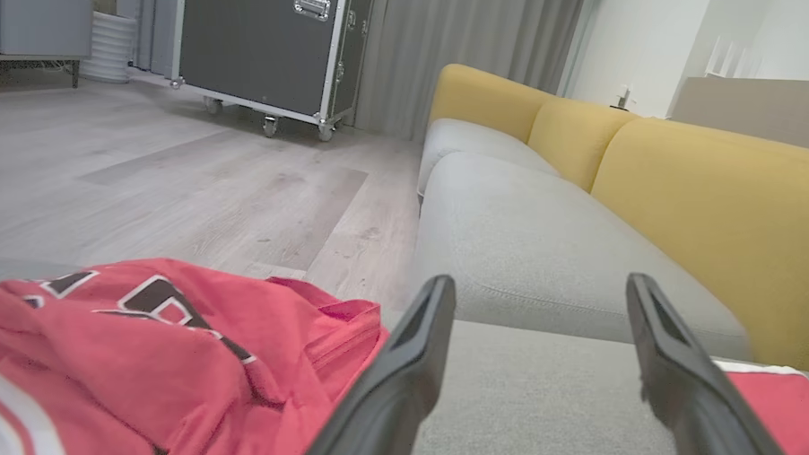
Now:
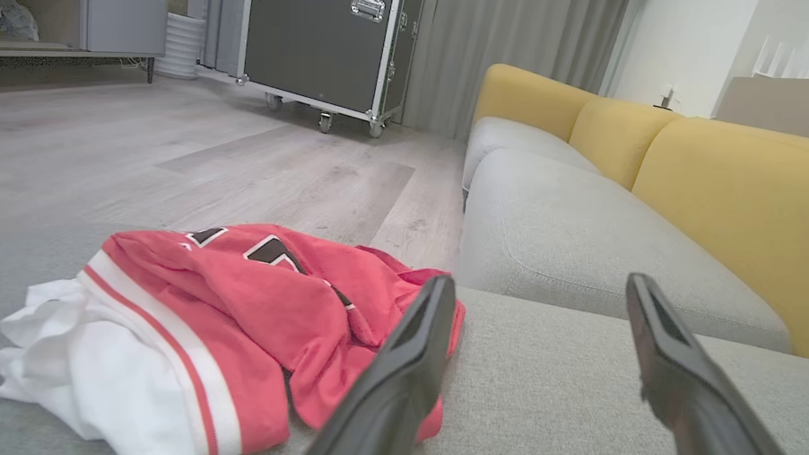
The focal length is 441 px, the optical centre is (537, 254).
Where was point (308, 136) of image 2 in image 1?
[252, 142]
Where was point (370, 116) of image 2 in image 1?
[319, 119]
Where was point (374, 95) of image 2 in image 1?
[322, 97]
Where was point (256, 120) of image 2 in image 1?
[194, 126]
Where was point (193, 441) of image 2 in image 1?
out of view
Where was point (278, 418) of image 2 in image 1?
out of view
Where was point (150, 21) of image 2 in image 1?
[72, 20]
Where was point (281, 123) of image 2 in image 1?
[221, 128]
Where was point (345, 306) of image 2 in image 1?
[242, 360]
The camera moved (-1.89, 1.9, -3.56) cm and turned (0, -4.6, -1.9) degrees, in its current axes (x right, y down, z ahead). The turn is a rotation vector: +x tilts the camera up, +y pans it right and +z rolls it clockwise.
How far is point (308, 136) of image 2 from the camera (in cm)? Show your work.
In image 1: (252, 142)
Lens distortion: small
Without the rotation = (252, 142) rotated by (0, 4.6, 1.9) degrees = (303, 139)
Shift in x = 303 - 308 = -5 px, too small to triangulate
Depth ≈ 222.2 cm
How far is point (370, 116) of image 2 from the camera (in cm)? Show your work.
In image 1: (319, 119)
Lens distortion: small
Without the rotation = (319, 119) rotated by (0, 4.6, 1.9) degrees = (366, 117)
Shift in x = 366 - 370 = -4 px, too small to triangulate
Depth ≈ 239.1 cm
